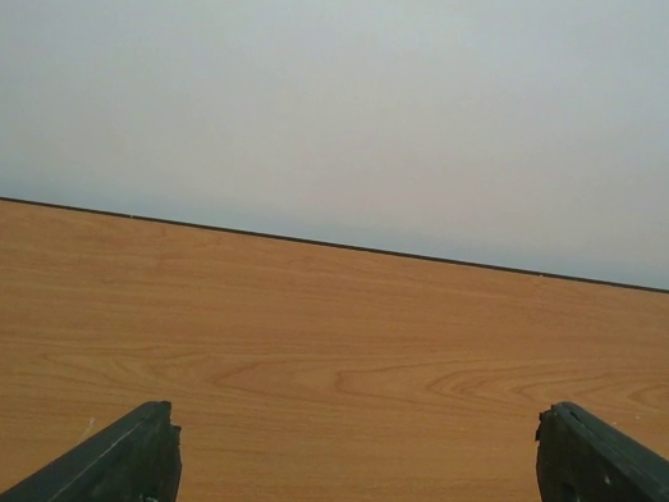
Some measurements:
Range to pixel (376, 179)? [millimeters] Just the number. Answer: 592
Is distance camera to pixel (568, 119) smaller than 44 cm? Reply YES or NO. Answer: NO
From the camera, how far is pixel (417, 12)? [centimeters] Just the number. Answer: 47.7
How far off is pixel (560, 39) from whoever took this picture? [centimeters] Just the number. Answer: 50.2
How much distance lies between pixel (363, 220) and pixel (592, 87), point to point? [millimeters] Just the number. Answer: 299
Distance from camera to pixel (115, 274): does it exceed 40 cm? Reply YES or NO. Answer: YES
